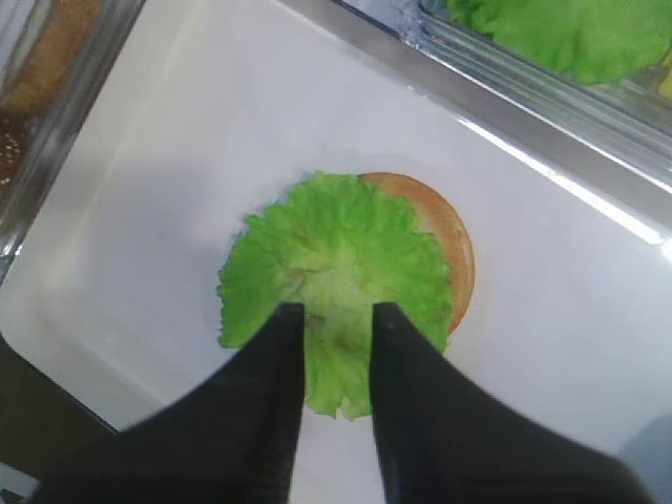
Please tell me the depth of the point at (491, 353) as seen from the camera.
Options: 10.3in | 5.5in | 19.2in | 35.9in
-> 10.3in
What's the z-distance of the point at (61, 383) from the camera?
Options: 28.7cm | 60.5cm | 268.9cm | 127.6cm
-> 28.7cm
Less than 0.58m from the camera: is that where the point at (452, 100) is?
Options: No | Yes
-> Yes
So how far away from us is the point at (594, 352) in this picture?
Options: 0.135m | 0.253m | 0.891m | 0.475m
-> 0.253m
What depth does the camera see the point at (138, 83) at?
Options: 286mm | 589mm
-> 286mm
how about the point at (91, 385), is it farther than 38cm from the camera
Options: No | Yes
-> No
